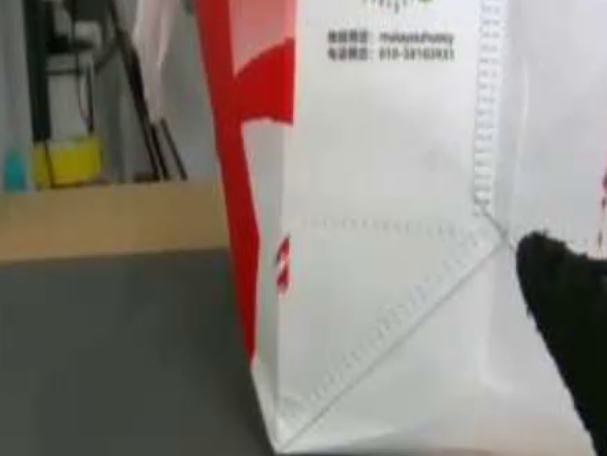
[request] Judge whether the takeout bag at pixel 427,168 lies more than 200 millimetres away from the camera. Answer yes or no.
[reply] Yes
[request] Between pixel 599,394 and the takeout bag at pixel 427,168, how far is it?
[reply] 217 millimetres
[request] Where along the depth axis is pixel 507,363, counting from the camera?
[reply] 345 millimetres
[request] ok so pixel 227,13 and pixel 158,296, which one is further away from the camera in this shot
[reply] Pixel 158,296
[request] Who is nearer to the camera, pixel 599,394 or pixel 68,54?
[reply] Pixel 599,394
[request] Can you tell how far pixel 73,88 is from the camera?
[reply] 1882 millimetres
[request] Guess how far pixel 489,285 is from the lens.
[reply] 338 millimetres
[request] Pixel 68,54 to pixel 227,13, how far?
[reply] 1778 millimetres
